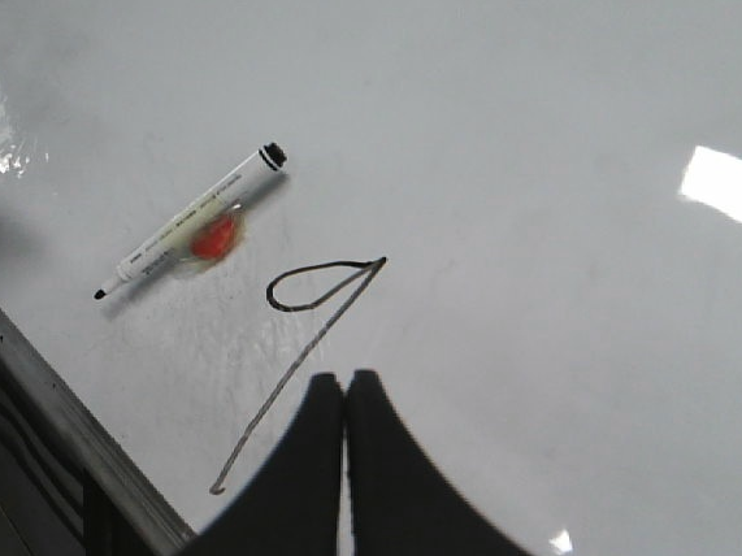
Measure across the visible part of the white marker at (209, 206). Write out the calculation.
Real size ≈ 14.1 cm
Endpoints: (95, 297), (281, 150)
Size in the image = √((281 − 95)² + (297 − 150)²) = 237 px
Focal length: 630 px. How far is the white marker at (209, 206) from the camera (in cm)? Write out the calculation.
Distance = focal length × real size / size in the image = 630 × 14.1 / 237 = 37.5 cm
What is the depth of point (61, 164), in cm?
46.0
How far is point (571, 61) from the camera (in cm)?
31.8
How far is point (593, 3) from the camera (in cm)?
32.5
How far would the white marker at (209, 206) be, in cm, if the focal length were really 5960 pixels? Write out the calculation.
Distance = focal length × real size / size in the image = 5960 × 14.1 / 237 = 354.6 cm
